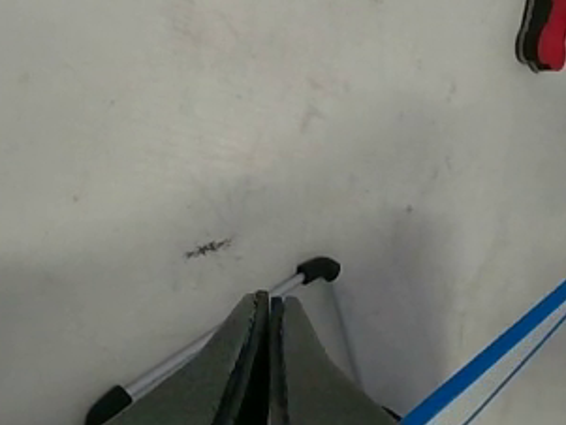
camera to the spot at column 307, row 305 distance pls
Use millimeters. 397 mm
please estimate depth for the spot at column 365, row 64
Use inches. 16.0 in
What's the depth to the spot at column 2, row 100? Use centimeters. 27.9 cm
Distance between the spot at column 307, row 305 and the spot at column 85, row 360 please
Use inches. 5.1 in
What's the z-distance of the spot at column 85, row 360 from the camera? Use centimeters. 31.3 cm
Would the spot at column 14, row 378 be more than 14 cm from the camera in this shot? yes
